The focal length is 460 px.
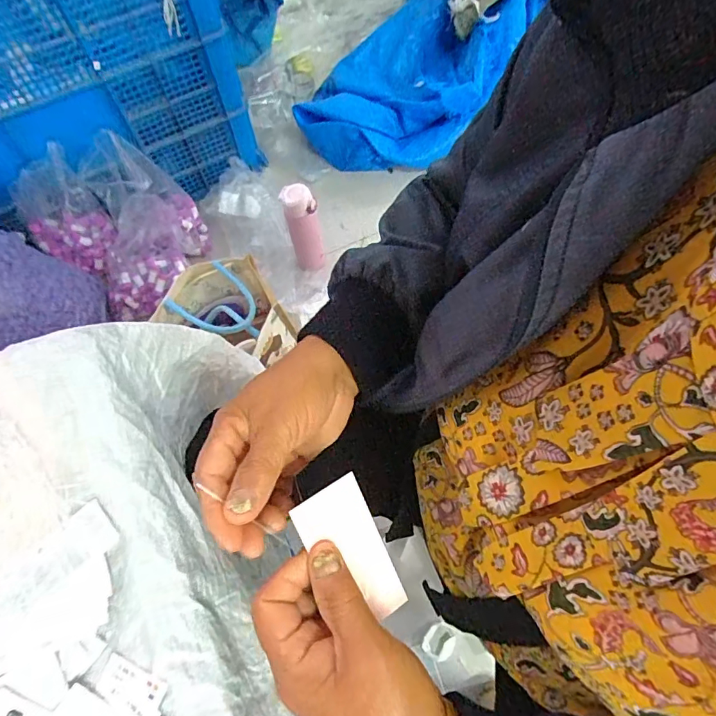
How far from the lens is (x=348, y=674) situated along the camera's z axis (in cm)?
22.6

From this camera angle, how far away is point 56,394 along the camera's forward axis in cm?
38.2

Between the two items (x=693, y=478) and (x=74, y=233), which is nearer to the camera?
(x=693, y=478)

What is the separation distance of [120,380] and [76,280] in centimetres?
62.9

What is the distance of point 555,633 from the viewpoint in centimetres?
22.1

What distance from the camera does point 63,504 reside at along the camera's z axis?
1.099 feet

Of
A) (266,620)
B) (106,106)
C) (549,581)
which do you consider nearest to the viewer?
(549,581)

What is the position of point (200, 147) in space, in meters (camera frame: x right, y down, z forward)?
(-0.352, -0.469, 1.036)

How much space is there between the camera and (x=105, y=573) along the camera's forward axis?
327mm

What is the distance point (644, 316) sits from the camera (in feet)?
0.578

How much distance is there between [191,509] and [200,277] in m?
0.532

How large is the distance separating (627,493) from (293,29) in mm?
1567

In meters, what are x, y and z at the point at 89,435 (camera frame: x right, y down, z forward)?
(-0.212, 0.061, 0.366)

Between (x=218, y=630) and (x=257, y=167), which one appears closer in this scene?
(x=218, y=630)

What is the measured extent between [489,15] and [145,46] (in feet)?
2.596

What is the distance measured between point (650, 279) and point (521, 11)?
4.038ft

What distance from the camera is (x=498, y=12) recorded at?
109.3cm

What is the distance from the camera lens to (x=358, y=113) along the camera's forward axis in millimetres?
1106

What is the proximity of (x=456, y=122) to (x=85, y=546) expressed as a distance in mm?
1105

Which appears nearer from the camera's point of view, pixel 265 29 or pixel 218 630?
pixel 218 630

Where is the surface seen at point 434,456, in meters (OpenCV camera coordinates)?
(0.056, 0.073, 0.343)

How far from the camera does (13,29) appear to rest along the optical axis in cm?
69.9

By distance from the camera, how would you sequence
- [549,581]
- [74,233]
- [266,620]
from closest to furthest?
1. [549,581]
2. [266,620]
3. [74,233]
